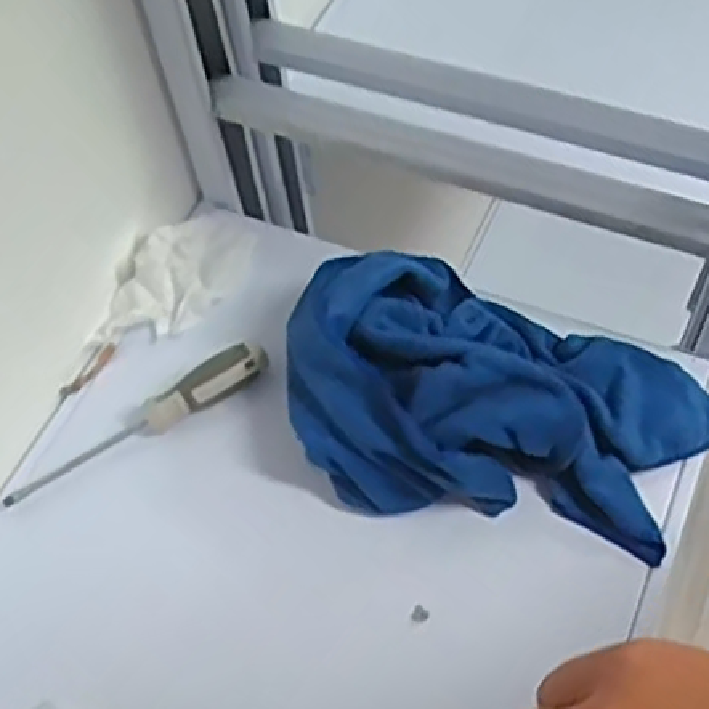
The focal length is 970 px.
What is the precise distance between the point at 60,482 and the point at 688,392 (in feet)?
1.328

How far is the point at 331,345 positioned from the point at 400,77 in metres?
0.213

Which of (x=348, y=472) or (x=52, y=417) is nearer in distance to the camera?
(x=348, y=472)

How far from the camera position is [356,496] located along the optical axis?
58.9cm

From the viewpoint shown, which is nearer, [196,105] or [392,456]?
[392,456]

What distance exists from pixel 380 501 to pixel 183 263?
0.237 m

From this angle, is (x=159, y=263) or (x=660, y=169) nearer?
(x=660, y=169)

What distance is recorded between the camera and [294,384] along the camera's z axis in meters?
0.594

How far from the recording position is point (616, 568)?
572mm

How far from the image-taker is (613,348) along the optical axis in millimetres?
593

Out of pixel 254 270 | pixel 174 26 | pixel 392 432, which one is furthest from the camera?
pixel 254 270

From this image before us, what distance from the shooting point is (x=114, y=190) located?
66.5cm

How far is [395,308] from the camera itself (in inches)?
23.17

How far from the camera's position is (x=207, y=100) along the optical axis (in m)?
0.667

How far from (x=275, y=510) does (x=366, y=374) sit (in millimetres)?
111

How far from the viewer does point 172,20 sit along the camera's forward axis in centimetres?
61.1

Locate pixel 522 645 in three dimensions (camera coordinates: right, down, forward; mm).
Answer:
(100, 173, 570)

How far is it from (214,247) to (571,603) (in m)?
0.352

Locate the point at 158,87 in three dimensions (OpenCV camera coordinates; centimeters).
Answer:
(-13.2, -17.9, 65.6)

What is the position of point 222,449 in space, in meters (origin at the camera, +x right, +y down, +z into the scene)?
(-0.085, 0.061, 0.623)

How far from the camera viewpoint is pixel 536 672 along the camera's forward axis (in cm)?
56.5

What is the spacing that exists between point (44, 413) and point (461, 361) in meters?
0.288

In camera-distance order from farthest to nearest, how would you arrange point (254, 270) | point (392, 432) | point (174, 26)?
1. point (254, 270)
2. point (174, 26)
3. point (392, 432)
